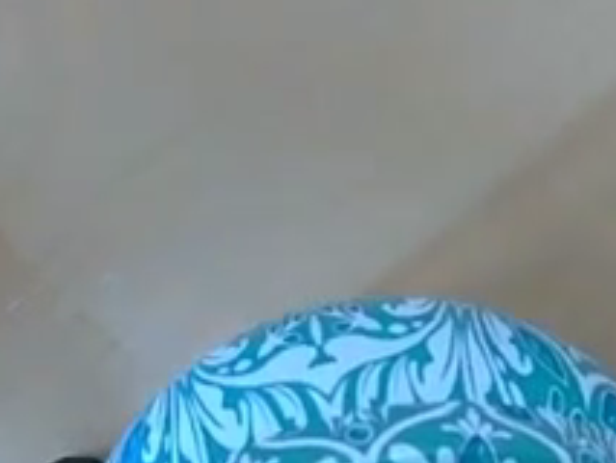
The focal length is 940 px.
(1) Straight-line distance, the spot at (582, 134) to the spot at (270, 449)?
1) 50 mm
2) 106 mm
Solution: 1)
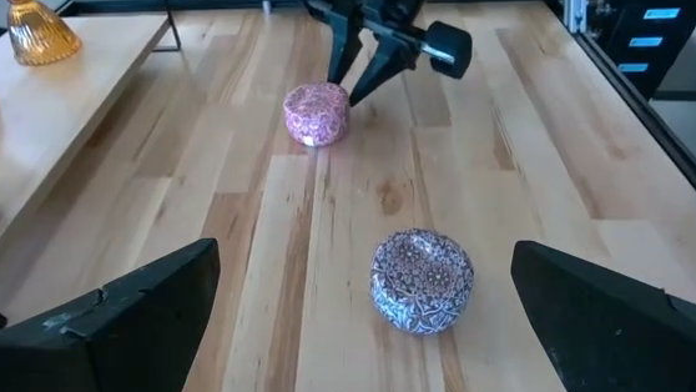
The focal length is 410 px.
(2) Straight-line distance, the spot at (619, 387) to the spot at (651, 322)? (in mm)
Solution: 16 mm
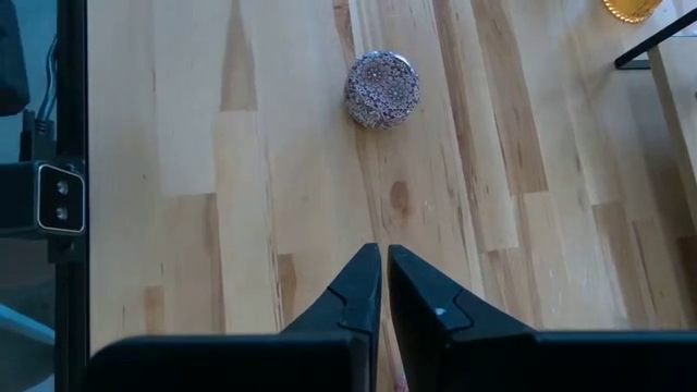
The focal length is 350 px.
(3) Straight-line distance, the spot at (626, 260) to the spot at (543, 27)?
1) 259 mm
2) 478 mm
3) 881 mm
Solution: 1)
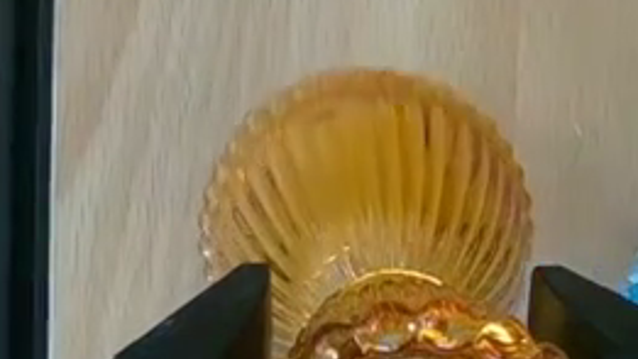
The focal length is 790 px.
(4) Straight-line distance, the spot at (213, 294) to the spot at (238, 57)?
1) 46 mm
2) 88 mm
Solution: 2)
